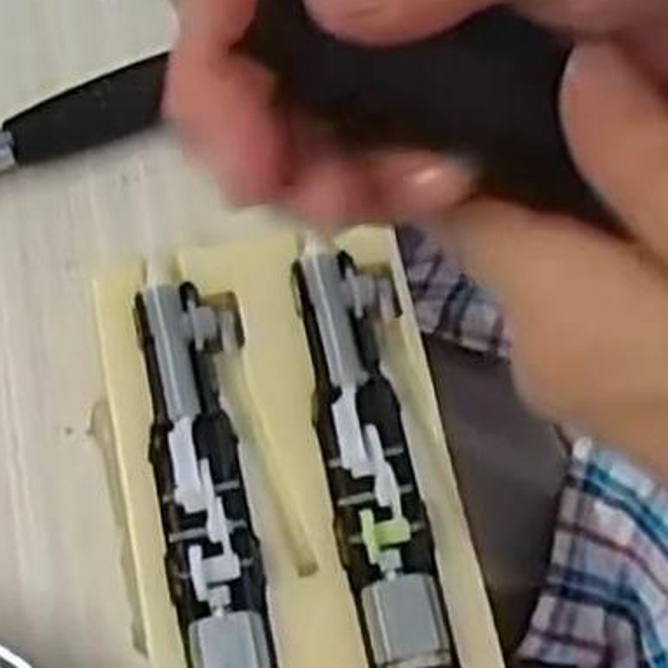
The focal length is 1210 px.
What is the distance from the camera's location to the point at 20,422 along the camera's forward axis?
0.357m

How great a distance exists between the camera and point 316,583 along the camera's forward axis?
1.069ft

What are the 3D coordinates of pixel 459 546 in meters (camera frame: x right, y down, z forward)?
(0.033, 0.057, 0.331)

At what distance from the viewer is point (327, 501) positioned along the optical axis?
0.331 meters

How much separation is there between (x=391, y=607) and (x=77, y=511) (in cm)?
9.5

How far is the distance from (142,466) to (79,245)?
0.267 feet

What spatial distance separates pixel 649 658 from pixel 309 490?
0.482 ft

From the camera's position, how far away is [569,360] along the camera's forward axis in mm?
240

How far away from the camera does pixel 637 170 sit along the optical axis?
24.5cm

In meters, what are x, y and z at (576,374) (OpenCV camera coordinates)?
(0.047, 0.008, 0.240)

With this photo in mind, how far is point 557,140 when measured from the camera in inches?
9.65

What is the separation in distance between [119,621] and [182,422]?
2.27 inches

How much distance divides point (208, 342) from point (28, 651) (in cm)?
9.6

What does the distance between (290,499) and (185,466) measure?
3.0 centimetres

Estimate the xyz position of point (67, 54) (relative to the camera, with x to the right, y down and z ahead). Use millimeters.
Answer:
(-86, -90, 382)

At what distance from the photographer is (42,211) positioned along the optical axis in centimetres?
37.4

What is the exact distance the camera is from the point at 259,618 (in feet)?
1.039

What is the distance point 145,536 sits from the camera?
1.070ft
